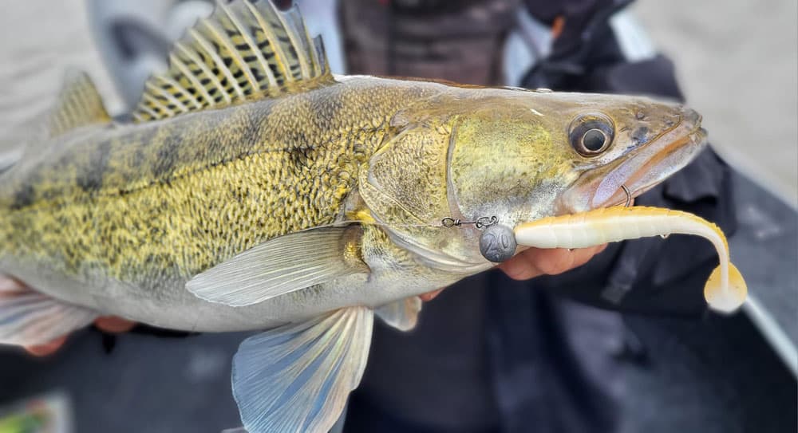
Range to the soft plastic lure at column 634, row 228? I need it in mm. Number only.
319
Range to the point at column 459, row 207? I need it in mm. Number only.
366
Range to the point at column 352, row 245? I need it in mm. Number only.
386
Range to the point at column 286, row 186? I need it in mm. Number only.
395
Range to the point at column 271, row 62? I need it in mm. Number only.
426
